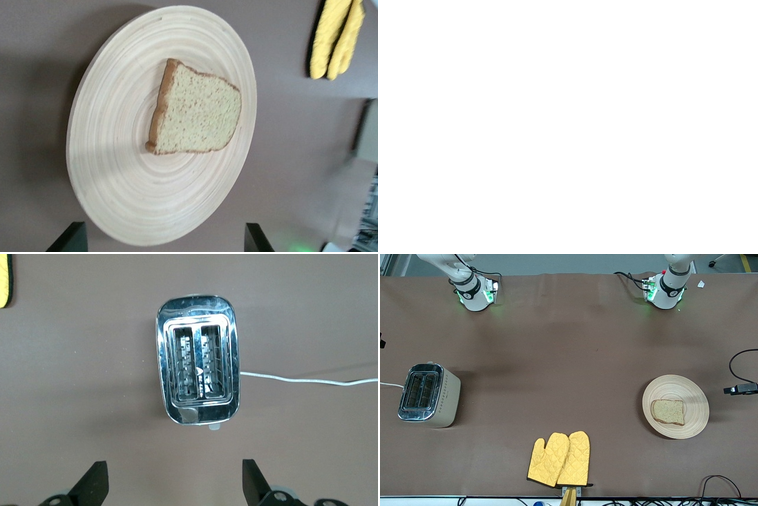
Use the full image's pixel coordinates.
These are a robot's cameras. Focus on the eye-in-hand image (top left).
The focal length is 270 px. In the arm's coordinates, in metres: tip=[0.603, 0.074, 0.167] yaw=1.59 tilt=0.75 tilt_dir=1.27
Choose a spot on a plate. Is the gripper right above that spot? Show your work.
Plate: at (132, 197)
Where the gripper would land: (81, 173)
Offset right in the picture ≈ 0.065 m
Offset up in the picture ≈ -0.059 m
Picture right, in the arm's axes = (cos(yaw), sin(yaw)) = (cos(1.59), sin(1.59)) = (-0.019, 1.000)
Picture up, in the arm's axes = (-sin(yaw), cos(yaw)) = (-1.000, -0.019)
Move = offset right × picture right + offset up × picture up = 0.065 × (-0.019, 1.000) + (-0.059) × (-1.000, -0.019) = (0.058, 0.066) m
New position = tip + move = (0.603, 0.074) + (0.058, 0.066) = (0.661, 0.140) m
Distance to move = √(0.058² + 0.066²) = 0.088 m
Lined up (within 0.02 m)? 0.088 ≥ 0.02, so no
